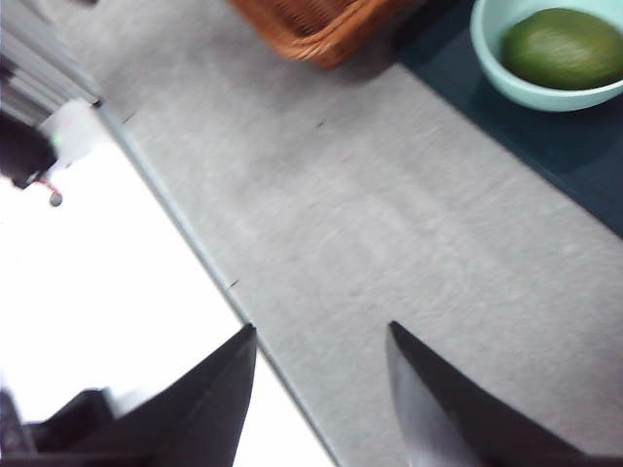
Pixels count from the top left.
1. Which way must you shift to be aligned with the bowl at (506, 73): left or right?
right
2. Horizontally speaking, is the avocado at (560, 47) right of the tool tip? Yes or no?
yes
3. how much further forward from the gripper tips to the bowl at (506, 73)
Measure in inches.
about 8.1 in
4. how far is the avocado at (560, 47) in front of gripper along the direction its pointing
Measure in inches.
about 8.1 in
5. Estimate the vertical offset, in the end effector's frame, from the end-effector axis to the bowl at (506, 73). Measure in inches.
2.5 in up
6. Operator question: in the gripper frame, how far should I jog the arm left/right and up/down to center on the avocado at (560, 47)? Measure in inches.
6.1 in right; 3.2 in up
